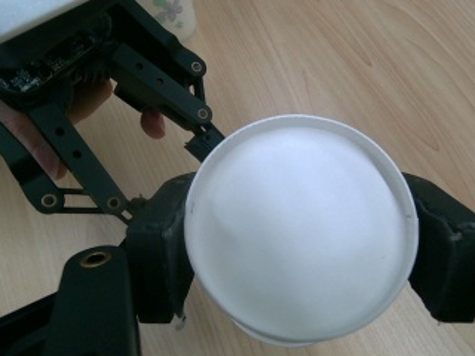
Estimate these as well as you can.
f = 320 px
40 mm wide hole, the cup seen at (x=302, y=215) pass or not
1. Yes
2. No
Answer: 2.
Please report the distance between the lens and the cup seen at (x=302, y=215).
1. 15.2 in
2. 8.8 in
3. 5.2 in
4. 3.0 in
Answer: 4.
